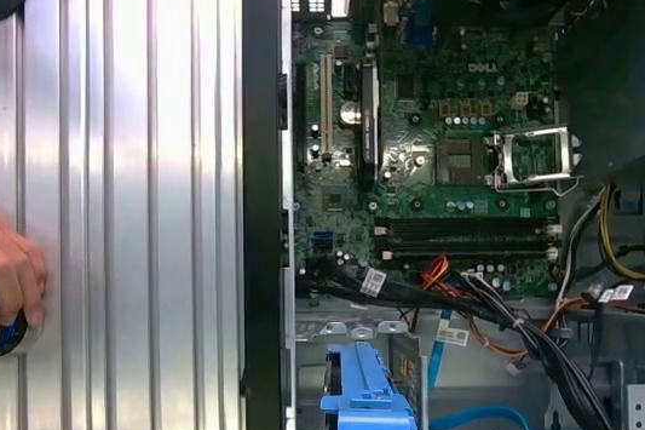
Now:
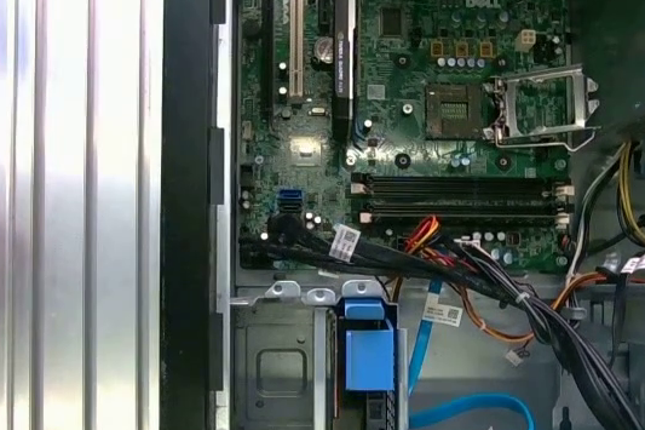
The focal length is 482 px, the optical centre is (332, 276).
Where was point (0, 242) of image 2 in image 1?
[77, 277]
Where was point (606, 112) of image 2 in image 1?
[587, 164]
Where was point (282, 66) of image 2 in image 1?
[315, 127]
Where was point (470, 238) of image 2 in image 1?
[474, 270]
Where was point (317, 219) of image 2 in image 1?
[346, 256]
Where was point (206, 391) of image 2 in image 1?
[280, 407]
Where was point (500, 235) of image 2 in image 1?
[500, 267]
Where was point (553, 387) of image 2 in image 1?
[545, 394]
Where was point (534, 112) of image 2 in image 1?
[527, 160]
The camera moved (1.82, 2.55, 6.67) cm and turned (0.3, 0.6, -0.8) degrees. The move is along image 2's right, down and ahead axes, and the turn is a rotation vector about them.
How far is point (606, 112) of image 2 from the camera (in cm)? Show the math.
In image 1: (587, 164)
Lens distortion: small
With the camera's turn undone = (587, 164) rotated by (-0.3, -0.6, 0.8) degrees = (582, 171)
Disparity in y = 171 - 112 = 59 px
Pixels from centre = 171 - 276 = -105 px
Depth = (focal length * move down - pixels from centre * move ahead) / disparity = (482 * 2.55 - (-105) * 6.67) / 59 = (1229.1 - (-700.35)) / 59 = 1929.45 / 59 = 32.7 cm
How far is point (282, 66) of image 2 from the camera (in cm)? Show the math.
In image 1: (315, 127)
Lens distortion: small
With the camera's turn undone = (315, 127) rotated by (-0.3, -0.6, 0.8) degrees = (312, 129)
Disparity in y = 129 - 66 = 63 px
Pixels from centre = 129 - 276 = -147 px
Depth = (focal length * move down - pixels from centre * move ahead) / disparity = (482 * 2.55 - (-147) * 6.67) / 63 = (1229.1 - (-980.49)) / 63 = 2209.59 / 63 = 35.1 cm
